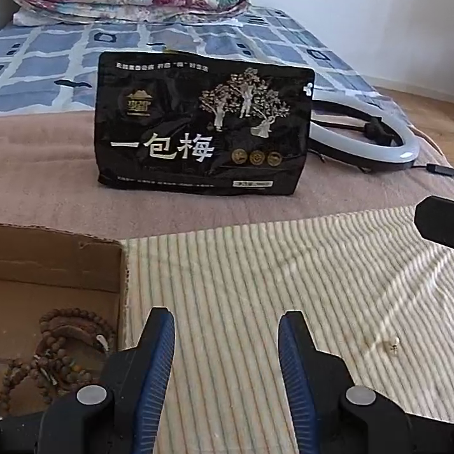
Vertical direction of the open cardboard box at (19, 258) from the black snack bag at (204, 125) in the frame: down
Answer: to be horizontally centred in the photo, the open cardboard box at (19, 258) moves right.
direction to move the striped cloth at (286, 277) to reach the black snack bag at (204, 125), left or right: left
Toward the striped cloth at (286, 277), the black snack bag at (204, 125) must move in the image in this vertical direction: down.
